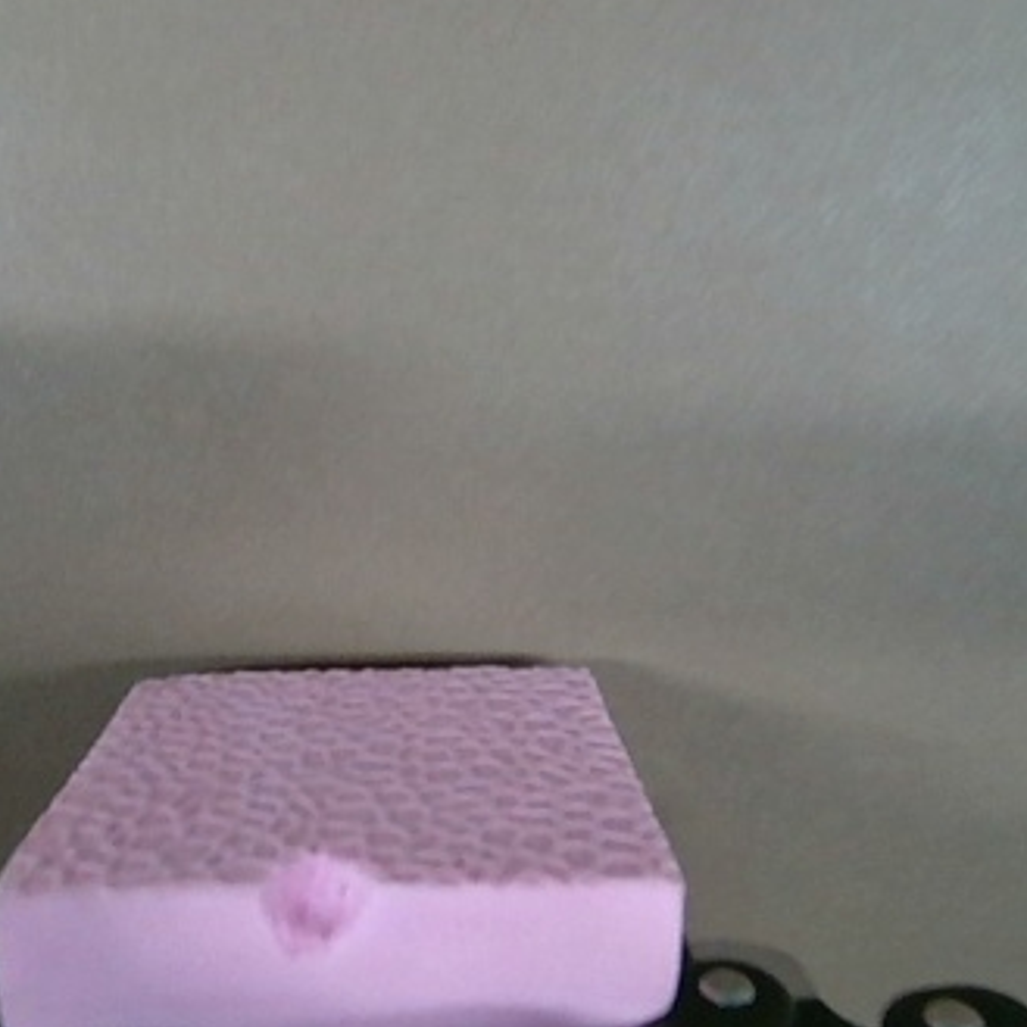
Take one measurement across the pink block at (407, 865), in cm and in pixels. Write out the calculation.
Actual span ≈ 5.9 cm
Opposite edges: (3, 873), (674, 861)
Span in pixels = √((674 − 3)² + (873 − 861)²) = 671 px
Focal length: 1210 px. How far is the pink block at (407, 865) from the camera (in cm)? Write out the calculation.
Distance from the camera = focal length × actual span ÷ span in pixels = 1210 × 5.9 ÷ 671 = 10.6 cm
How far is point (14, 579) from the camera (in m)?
0.170
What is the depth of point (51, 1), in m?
0.163
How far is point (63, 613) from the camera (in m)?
0.170
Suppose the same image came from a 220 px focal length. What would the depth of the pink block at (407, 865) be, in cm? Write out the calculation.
Distance from the camera = focal length × actual span ÷ span in pixels = 220 × 5.9 ÷ 671 = 1.9 cm
